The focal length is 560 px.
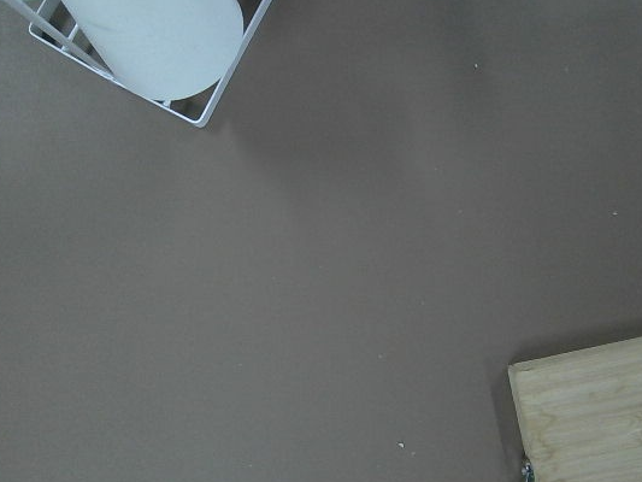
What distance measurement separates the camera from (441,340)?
376 mm

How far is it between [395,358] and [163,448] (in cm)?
16.8

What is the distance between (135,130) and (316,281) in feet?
0.53

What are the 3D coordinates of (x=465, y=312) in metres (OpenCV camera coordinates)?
(0.096, 0.048, 0.376)

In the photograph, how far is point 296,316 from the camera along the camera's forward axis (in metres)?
0.38

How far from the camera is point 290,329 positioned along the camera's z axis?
378mm

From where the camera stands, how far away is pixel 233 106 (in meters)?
0.38

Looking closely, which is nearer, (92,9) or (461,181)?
(92,9)

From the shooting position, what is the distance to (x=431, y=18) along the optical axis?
375 millimetres

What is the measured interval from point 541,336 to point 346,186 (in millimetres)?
163

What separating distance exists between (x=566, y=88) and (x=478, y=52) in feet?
0.21

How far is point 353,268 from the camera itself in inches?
14.84

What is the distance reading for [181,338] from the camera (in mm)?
379

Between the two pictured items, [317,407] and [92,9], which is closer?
[92,9]

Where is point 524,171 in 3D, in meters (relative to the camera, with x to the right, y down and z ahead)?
(0.135, -0.046, 0.375)

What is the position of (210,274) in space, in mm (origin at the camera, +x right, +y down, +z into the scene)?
(-75, 22, 378)

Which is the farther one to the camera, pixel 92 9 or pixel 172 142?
pixel 172 142

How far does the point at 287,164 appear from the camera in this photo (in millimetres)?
377

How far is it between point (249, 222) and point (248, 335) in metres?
0.08

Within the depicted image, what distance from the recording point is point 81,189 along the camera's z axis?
0.38 m

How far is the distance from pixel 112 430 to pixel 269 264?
15.5cm
